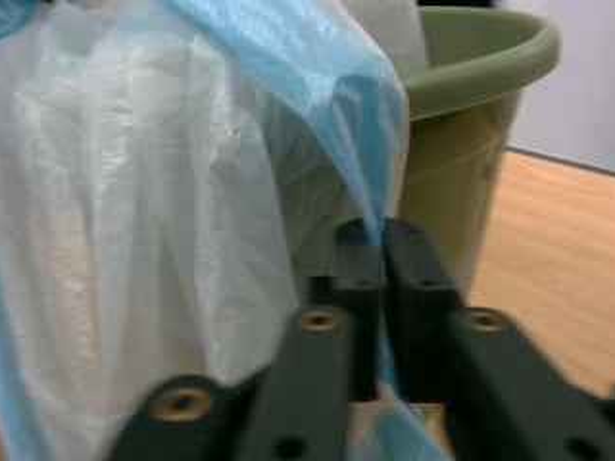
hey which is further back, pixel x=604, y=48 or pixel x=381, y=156 Pixel x=604, y=48
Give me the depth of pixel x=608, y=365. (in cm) 24.4 cm
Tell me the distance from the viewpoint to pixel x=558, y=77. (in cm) 157.0 cm
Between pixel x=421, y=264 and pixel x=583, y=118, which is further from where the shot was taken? Pixel x=583, y=118
